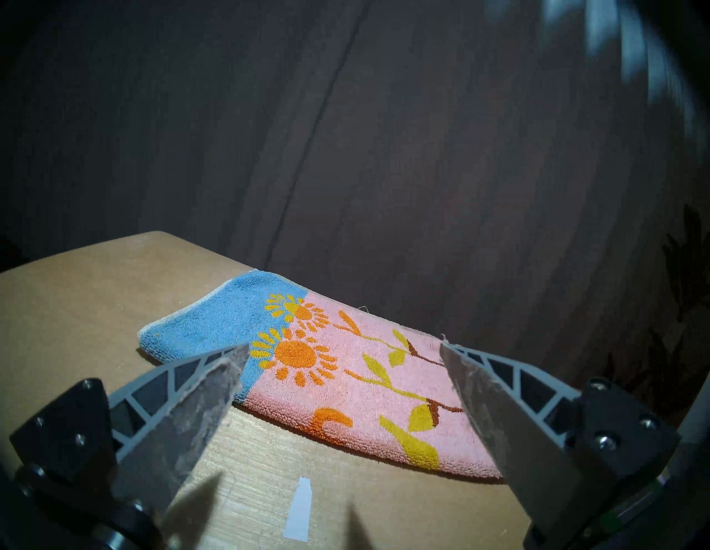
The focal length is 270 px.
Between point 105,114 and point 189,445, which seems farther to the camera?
point 105,114

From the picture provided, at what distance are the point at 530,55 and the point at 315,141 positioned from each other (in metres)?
0.874

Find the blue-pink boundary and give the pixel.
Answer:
[250,369]

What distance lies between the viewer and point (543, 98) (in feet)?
2.759

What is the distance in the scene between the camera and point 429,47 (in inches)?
32.58

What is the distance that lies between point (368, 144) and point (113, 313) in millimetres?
891

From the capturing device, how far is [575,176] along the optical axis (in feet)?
2.920

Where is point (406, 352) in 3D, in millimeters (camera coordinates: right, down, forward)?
(82, 114, 382)

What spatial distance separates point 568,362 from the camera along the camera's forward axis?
1069 millimetres

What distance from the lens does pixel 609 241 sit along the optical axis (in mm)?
935

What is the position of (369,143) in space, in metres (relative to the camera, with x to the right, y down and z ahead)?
(0.069, -0.450, 0.915)

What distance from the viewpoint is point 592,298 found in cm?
99.5

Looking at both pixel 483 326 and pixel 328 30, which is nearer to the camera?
pixel 328 30

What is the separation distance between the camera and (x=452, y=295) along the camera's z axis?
1.029 meters

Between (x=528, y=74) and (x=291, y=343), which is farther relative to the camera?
(x=528, y=74)

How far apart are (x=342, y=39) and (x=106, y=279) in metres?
1.014

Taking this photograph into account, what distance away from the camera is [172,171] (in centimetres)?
93.7

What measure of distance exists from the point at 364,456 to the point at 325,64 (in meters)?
1.079
